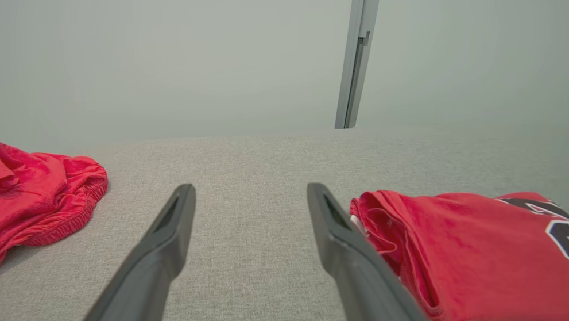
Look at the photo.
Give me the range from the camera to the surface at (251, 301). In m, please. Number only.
0.214
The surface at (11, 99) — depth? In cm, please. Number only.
65.7
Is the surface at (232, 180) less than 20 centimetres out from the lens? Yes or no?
No.
